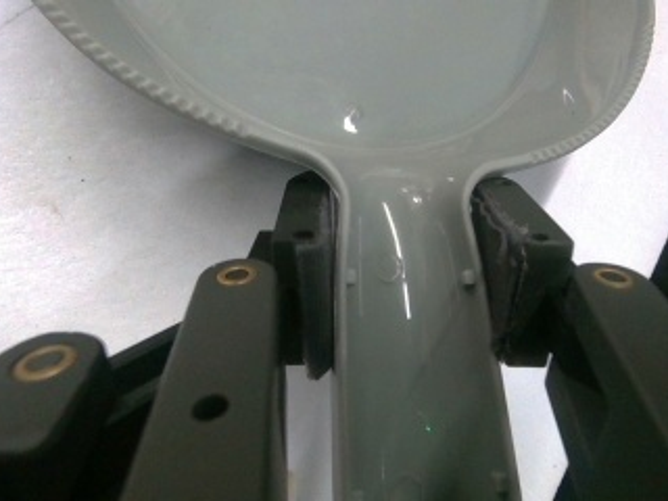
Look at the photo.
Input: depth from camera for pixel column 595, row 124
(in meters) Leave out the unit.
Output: 0.112
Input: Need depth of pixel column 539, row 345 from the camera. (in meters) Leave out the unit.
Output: 0.085
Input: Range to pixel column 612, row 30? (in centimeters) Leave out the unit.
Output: 13.2
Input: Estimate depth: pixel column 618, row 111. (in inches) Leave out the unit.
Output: 4.5
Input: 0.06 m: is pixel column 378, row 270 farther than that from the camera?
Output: yes
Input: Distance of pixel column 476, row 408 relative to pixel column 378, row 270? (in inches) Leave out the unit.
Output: 1.2
